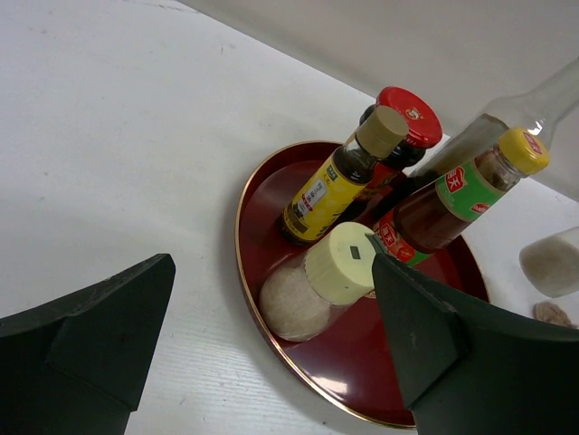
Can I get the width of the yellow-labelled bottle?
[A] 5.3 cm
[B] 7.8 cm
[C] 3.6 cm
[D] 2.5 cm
C
